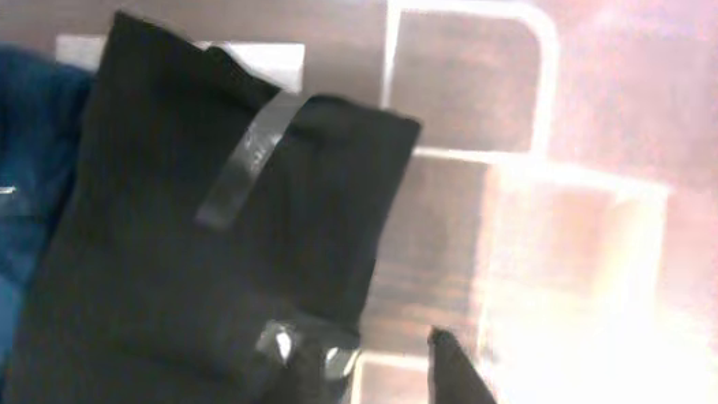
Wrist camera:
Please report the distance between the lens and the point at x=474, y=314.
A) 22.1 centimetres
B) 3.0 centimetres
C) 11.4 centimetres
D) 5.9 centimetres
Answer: A) 22.1 centimetres
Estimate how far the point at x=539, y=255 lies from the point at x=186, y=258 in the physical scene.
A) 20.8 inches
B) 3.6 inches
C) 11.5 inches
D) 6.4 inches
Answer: D) 6.4 inches
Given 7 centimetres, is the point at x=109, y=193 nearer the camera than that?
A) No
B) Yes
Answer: A) No
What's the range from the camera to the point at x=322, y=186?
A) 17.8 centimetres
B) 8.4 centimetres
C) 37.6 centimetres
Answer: A) 17.8 centimetres
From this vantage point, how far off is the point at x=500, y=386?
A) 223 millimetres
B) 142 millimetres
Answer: A) 223 millimetres
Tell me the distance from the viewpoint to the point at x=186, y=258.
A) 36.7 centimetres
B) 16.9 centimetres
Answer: B) 16.9 centimetres
